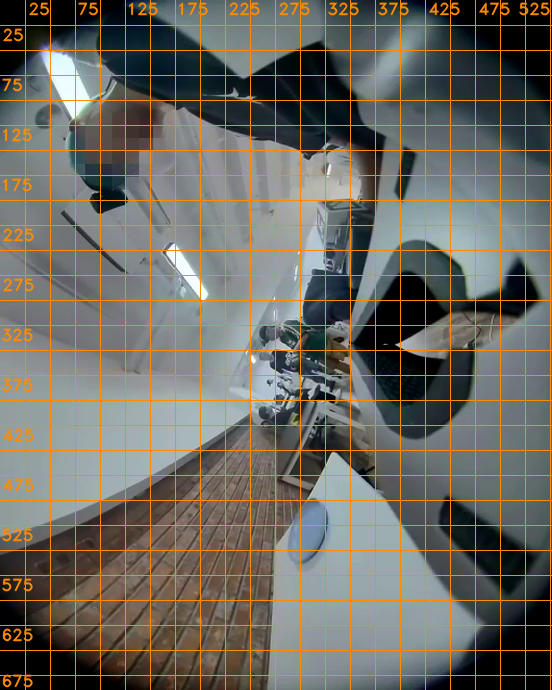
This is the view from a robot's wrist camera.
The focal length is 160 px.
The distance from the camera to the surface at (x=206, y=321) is 3.58 meters.
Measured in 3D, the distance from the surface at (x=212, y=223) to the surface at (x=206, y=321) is 2.07 meters.
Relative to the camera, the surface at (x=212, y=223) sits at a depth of 2.60 meters.
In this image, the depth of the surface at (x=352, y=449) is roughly 1.63 meters.
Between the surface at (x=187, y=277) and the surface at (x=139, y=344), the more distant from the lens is the surface at (x=187, y=277).
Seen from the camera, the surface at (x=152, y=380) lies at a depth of 1.84 meters.
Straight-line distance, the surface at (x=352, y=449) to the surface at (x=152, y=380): 2.65 meters.
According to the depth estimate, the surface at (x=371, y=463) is 1.19 meters from the camera.
